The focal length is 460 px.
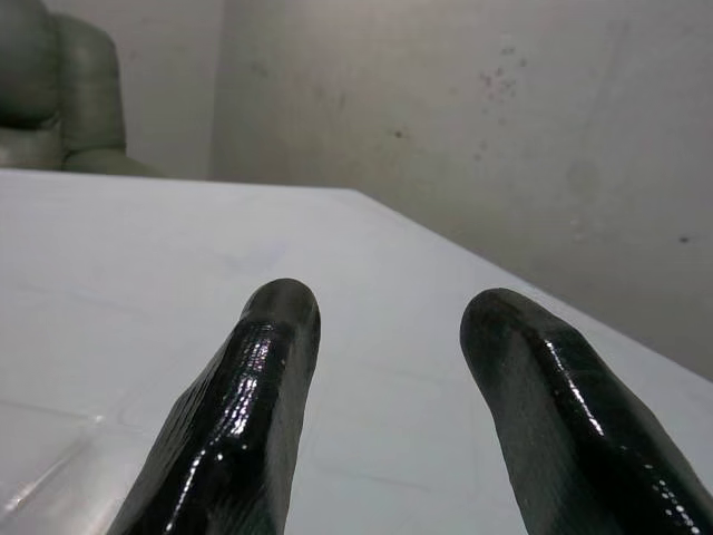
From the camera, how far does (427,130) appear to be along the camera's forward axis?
3.035ft

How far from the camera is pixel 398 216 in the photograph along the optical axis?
80.0 cm

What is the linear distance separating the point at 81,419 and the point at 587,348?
259mm

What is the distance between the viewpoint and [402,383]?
13.42 inches

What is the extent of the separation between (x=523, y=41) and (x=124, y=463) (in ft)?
2.88

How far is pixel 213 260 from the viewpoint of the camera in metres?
0.45

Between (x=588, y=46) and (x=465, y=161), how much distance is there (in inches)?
11.06

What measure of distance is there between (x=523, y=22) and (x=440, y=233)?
410 mm

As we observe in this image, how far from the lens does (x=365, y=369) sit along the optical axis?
34.7 cm

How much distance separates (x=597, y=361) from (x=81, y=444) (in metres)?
0.25

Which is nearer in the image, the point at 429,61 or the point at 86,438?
the point at 86,438

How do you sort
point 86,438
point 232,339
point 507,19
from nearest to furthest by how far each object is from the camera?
point 232,339, point 86,438, point 507,19

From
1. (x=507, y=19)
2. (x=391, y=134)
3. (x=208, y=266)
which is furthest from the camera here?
(x=391, y=134)

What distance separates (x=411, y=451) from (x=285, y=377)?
23.8 centimetres

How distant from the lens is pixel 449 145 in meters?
0.90

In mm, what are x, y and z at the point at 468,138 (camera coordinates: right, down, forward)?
(206, -249, 871)

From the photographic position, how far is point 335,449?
267 millimetres

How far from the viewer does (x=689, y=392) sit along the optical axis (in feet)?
1.44

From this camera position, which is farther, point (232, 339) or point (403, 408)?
point (403, 408)

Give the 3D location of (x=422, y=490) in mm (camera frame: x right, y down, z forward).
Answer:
(35, 126, 255)

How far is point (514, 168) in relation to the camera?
2.739ft

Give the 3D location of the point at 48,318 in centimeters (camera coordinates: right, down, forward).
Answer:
(-21.6, 3.5, 31.0)

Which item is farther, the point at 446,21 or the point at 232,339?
the point at 446,21
